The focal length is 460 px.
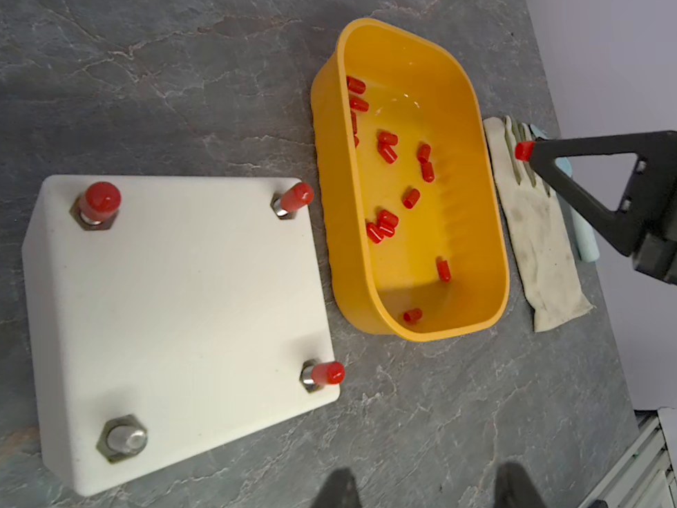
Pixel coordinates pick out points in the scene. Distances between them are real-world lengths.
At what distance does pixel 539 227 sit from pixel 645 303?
0.773 feet

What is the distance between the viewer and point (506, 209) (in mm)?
522

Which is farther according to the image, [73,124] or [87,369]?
[73,124]

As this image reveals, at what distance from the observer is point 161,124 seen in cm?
33.0

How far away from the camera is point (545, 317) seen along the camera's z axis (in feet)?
1.719

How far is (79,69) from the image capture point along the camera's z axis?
1.016 feet

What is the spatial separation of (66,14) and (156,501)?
0.275 metres

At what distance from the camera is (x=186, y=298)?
0.206m

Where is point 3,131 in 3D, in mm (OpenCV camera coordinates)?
(-176, -63, 284)

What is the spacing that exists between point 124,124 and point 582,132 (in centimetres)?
62.7

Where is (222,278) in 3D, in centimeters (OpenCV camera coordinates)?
(-4.8, 0.9, 21.7)

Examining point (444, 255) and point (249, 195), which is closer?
point (249, 195)

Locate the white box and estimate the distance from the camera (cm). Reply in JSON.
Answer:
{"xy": [180, 310], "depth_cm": 20.5}

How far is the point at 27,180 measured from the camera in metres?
0.285

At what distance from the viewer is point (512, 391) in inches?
18.69

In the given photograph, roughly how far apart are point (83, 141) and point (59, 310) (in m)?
0.154

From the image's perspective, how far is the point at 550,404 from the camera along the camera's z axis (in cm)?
50.7

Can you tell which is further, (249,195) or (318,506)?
(249,195)
